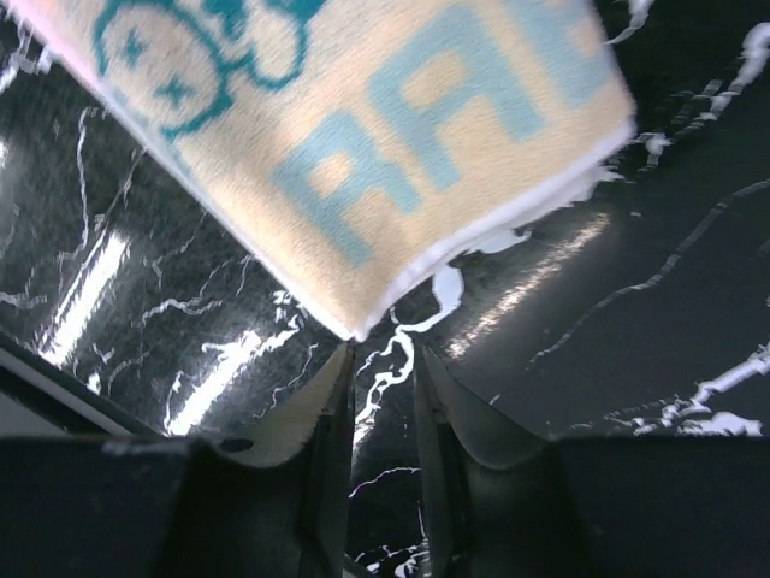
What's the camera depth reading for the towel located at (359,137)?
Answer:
14 centimetres.
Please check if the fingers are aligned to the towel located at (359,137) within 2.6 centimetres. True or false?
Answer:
False.
